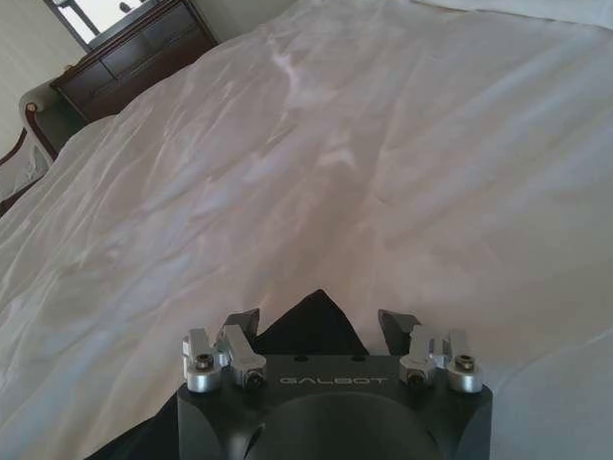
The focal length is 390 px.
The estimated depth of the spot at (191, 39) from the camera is 273.2 cm.
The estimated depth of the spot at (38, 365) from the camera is 34.4 cm.
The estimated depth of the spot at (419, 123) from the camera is 34.2 cm.
